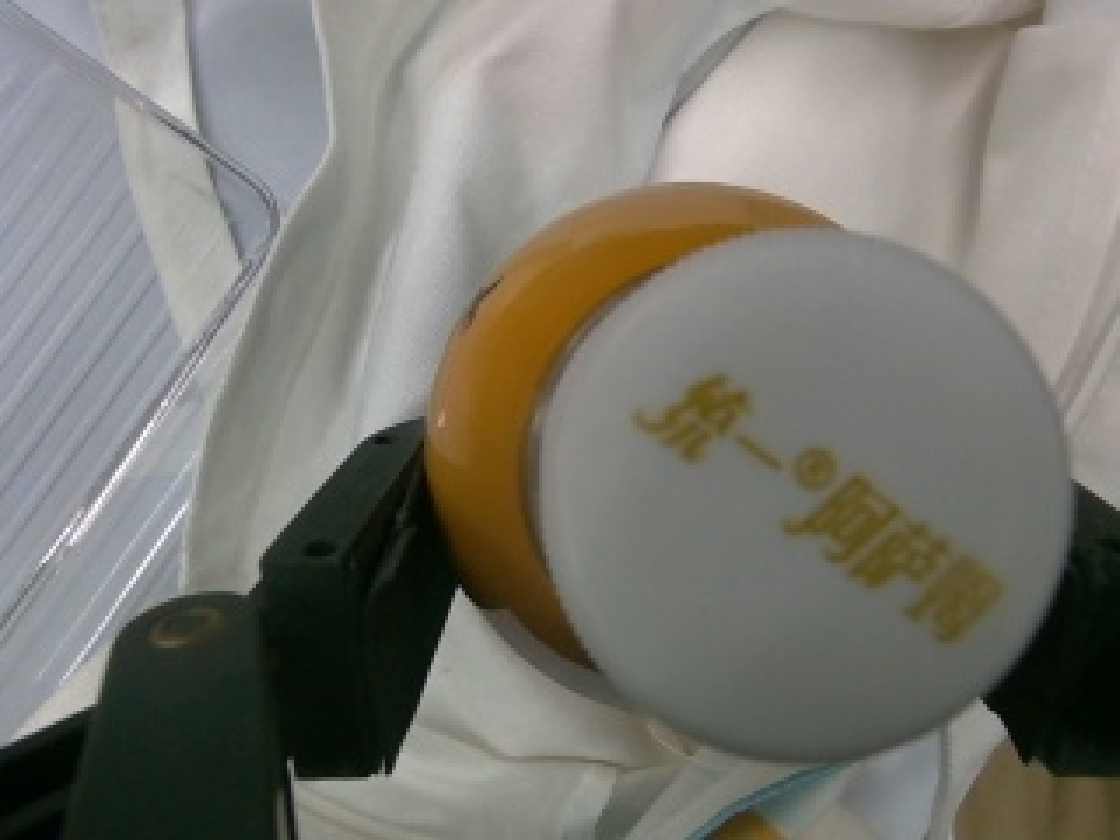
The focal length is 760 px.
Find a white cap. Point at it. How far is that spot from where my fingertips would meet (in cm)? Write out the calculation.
Where the fingertips would meet: pixel (674, 471), depth ~ 11.4 cm
White cap: pixel (803, 491), depth ~ 5.4 cm
Forward = object depth - fingertip depth = 5.4 - 11.4 = -6.0 cm
Right of the fingertips ~ 0.4 cm
Down from the fingertips ~ -0.2 cm
Straight-line distance = sqrt(forward**2 + right**2 + down**2) = sqrt((-6.0)**2 + 0.4**2 + (-0.2)**2) = 6.0 cm
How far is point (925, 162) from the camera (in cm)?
24.6
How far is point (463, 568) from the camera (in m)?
0.09
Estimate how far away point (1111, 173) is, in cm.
19.2
